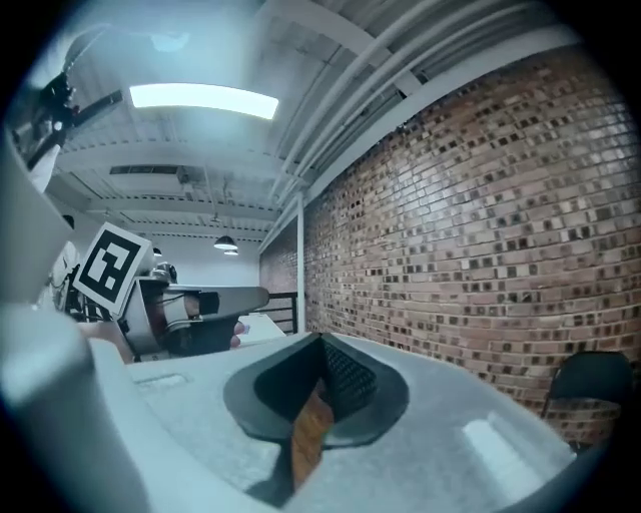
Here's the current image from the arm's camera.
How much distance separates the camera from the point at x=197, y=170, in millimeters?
The point at x=197, y=170 sits about 1950 millimeters away.

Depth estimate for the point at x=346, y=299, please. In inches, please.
It's roughly 58.4 inches from the lens.

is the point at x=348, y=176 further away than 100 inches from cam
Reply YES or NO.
NO

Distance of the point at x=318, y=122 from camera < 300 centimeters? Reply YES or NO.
YES

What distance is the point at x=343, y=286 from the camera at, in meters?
The camera is 1.539 meters from the point at x=343, y=286.

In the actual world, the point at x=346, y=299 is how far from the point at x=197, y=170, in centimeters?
I get 306.4 centimeters.

